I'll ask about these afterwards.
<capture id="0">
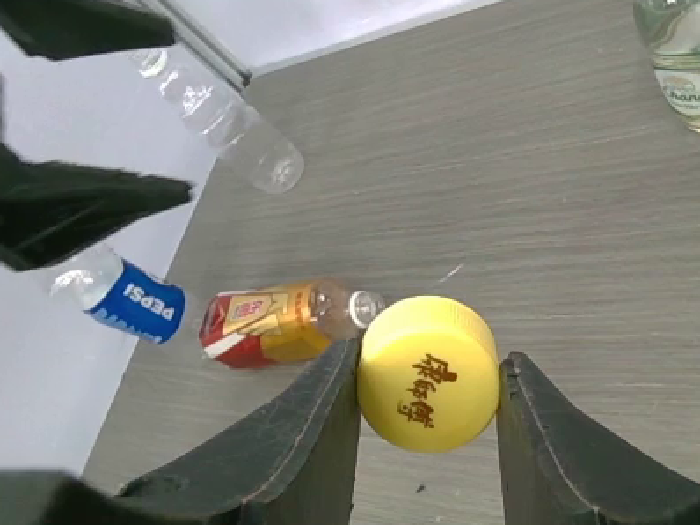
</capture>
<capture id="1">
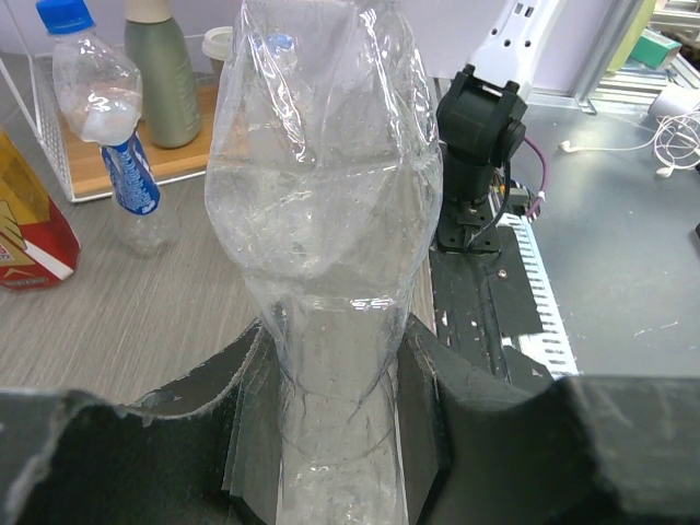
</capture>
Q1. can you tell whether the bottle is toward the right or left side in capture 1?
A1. left

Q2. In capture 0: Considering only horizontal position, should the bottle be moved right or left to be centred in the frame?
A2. left

